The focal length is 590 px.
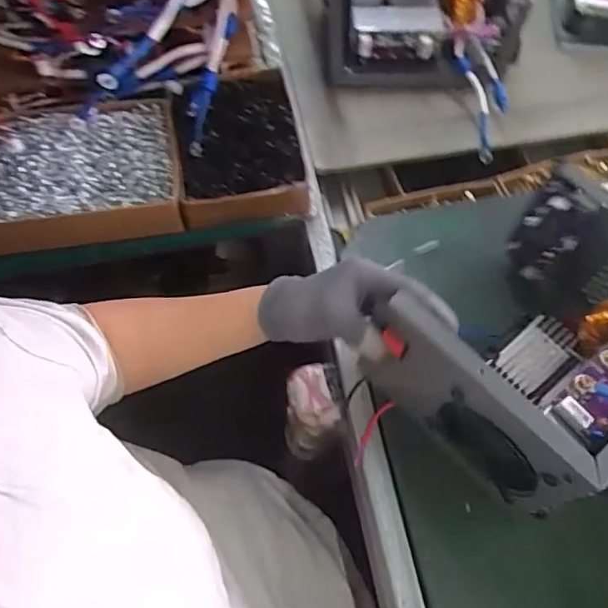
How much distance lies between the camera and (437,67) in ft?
2.298

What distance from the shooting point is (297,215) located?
623 millimetres

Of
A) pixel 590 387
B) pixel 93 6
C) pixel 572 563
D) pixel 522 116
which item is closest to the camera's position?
pixel 590 387

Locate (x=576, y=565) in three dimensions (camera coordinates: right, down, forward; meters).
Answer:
(0.224, 0.214, 0.468)

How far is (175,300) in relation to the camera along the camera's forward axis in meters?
0.515

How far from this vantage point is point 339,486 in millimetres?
724

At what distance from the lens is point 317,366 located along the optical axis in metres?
0.576

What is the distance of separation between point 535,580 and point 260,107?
53.3 cm

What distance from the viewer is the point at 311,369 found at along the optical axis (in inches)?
22.67

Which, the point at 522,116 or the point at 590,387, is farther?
the point at 522,116

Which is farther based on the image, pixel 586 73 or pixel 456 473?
pixel 586 73

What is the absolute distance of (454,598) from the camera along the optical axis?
0.473 m

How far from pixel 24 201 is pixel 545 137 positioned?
58.4 cm

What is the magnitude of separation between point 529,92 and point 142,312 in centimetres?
52.6

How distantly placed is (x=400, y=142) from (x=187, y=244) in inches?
10.91

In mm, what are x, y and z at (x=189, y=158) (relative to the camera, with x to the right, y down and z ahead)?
(-120, -153, 625)

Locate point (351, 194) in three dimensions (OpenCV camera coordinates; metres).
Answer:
(0.056, -0.129, 0.690)

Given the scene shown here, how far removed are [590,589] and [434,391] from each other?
199 mm

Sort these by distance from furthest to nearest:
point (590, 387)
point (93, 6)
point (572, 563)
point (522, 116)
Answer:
1. point (522, 116)
2. point (93, 6)
3. point (572, 563)
4. point (590, 387)

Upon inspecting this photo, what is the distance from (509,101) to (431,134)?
102 millimetres

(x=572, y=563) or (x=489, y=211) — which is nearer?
(x=572, y=563)

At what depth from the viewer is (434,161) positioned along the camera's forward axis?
2.242 ft

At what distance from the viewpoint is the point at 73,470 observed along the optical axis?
0.298 m
